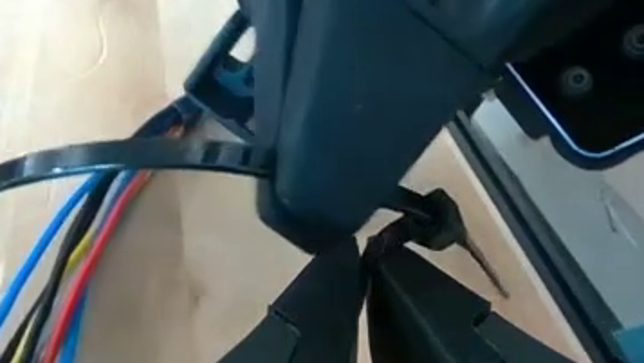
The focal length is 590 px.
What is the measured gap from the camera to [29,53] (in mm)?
205

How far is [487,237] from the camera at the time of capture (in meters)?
0.236

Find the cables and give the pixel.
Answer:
(64, 282)

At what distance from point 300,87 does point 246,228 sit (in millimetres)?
111

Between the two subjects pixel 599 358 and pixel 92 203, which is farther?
pixel 599 358

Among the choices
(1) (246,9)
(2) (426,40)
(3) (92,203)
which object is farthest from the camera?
(3) (92,203)

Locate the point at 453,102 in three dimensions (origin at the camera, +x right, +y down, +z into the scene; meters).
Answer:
(0.019, -0.012, 0.086)

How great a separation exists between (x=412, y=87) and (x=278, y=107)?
2.0 cm

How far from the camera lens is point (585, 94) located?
159 mm

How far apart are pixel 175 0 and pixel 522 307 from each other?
0.204m

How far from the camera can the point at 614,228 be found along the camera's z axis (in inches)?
91.91

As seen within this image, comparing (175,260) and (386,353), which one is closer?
(386,353)

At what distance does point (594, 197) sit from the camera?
97.11 inches

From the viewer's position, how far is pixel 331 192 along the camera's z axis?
76 mm

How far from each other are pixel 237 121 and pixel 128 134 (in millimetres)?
39

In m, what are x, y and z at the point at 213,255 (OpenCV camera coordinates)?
(-0.032, 0.022, 0.172)

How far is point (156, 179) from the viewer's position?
0.185 metres

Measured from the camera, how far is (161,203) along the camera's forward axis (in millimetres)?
179

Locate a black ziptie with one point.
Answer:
[22, 170]
